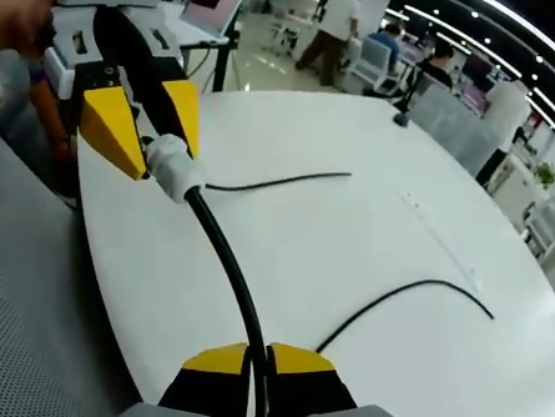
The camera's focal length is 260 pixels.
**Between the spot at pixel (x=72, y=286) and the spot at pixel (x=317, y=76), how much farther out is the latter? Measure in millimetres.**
3339 mm.

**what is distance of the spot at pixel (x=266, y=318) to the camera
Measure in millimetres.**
279 mm.

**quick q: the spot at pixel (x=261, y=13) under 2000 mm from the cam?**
No.

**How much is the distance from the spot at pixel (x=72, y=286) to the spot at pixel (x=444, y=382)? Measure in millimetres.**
517 mm.

